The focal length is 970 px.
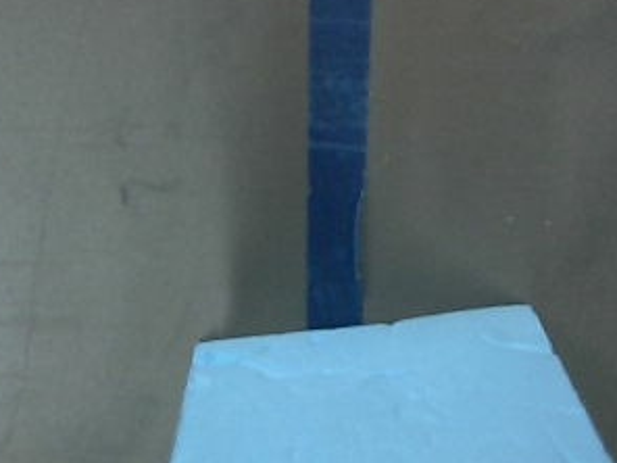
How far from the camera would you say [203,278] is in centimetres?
17.1

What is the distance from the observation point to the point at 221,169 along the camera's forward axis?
0.164 m

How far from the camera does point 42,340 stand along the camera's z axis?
0.578ft

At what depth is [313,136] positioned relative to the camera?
0.162 meters

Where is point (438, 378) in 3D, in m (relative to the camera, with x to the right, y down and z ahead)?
(0.020, 0.023, 0.151)

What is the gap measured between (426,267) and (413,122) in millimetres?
27

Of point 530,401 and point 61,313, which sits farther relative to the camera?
point 61,313

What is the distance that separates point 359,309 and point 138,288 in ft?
0.129

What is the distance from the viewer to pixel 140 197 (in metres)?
0.166

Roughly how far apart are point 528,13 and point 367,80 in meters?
0.028

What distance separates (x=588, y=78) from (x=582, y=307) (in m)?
0.041

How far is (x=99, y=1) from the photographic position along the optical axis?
15.4 cm

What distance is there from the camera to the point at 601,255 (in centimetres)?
16.9

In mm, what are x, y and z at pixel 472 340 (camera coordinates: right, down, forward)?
(27, 18, 160)

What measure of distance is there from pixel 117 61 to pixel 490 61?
0.199 feet

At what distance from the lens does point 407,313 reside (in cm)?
17.3

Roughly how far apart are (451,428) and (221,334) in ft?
0.171

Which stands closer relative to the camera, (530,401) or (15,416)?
(530,401)

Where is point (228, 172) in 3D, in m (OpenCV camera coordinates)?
(-0.014, -0.010, 0.164)

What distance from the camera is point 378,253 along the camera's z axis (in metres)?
0.169
